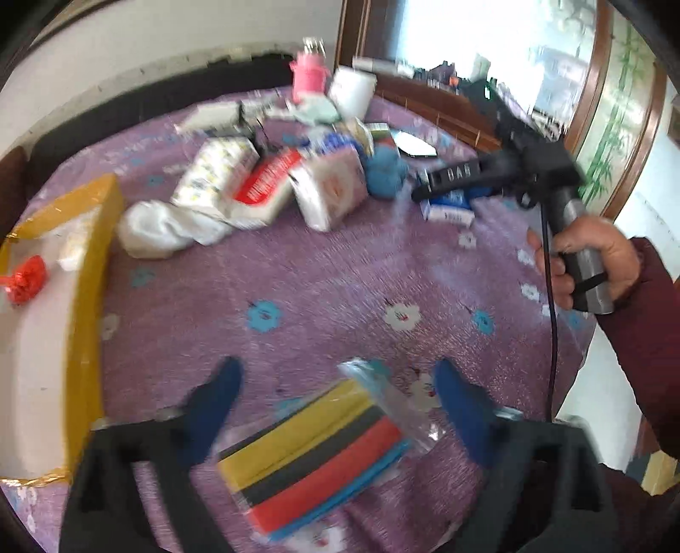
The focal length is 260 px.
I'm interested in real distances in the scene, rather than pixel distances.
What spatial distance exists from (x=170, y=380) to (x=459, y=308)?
0.204 meters

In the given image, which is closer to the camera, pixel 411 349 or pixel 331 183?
pixel 411 349

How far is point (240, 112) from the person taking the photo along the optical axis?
236mm

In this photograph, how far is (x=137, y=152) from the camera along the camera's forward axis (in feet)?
1.086

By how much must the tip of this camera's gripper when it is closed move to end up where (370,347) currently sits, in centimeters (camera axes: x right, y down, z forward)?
(2.0, 0.3, 2.6)

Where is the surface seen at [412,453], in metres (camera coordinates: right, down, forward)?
(0.040, 0.090, 0.116)

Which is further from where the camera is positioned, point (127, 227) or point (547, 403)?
point (127, 227)

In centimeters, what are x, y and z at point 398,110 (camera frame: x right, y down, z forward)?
(13.2, -38.4, 47.0)

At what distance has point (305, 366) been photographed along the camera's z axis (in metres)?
0.144

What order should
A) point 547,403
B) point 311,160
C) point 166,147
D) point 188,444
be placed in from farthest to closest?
point 166,147 > point 311,160 > point 547,403 > point 188,444

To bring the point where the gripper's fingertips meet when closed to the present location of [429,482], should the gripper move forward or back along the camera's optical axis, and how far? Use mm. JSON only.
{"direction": "back", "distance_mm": 26}

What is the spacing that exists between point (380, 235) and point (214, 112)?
536mm

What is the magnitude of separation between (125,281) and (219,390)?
157 millimetres

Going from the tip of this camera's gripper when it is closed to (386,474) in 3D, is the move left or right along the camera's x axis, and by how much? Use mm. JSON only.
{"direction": "right", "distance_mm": 25}

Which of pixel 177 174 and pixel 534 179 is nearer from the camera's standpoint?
pixel 534 179

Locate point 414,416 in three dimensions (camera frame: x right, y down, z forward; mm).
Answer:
(43, 73, 130)

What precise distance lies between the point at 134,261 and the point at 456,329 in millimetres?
266

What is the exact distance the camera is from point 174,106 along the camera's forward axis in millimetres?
973

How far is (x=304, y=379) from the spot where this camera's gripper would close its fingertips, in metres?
0.027

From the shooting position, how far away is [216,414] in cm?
8.0

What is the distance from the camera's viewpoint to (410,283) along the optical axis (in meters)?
0.194

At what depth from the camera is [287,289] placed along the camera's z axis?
0.582 feet

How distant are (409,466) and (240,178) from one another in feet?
0.796

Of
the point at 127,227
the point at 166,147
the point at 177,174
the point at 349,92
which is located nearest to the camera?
the point at 127,227

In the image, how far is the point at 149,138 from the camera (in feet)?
1.250

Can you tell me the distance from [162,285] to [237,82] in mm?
1564

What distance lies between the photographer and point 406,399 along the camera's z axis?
0.447 ft
